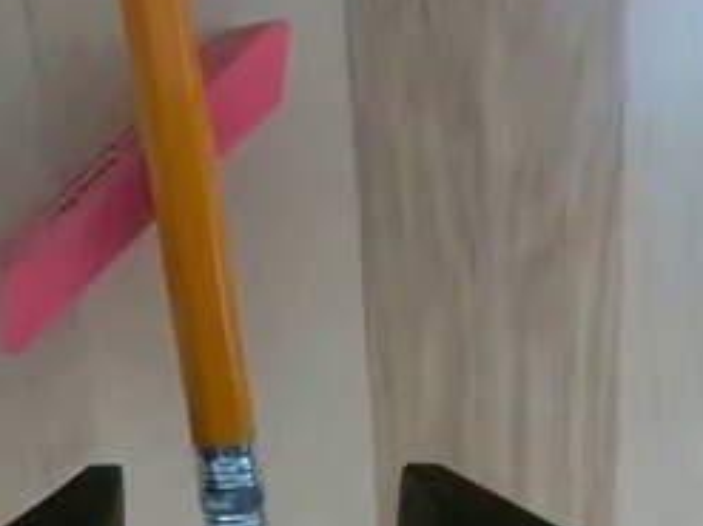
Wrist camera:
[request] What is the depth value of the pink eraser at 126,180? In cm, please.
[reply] 10.5 centimetres.
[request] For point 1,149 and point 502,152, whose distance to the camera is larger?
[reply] Point 502,152.
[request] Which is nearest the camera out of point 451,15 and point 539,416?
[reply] Point 451,15.
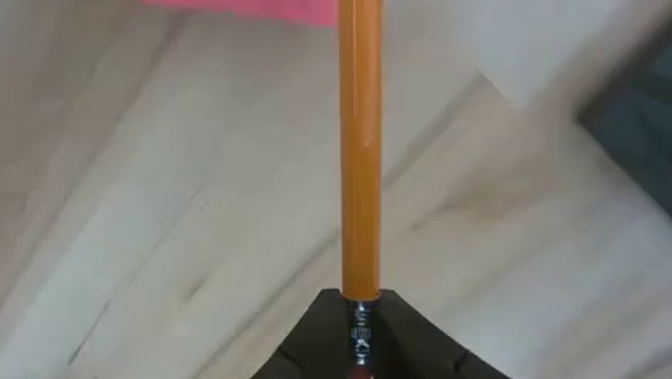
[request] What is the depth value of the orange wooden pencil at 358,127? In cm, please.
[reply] 8.7 centimetres.
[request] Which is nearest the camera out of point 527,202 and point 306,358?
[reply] Point 306,358.
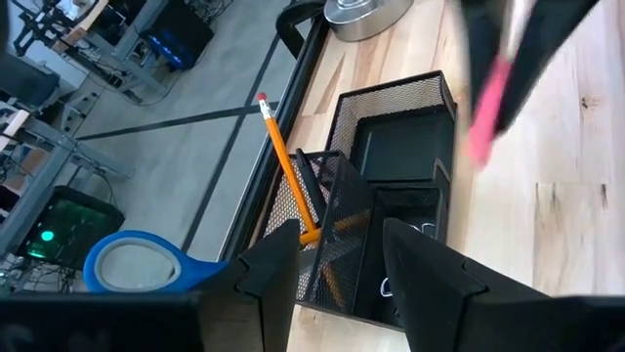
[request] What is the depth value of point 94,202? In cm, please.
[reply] 222.7 centimetres.
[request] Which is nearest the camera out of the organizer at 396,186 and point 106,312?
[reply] Point 106,312.
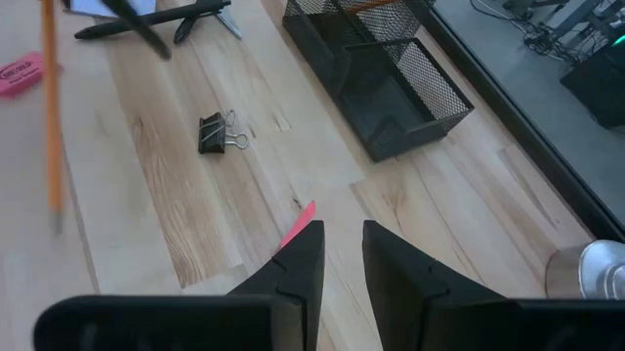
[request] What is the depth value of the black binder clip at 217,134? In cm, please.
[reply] 26.0 centimetres.
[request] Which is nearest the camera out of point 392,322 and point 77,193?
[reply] Point 392,322.
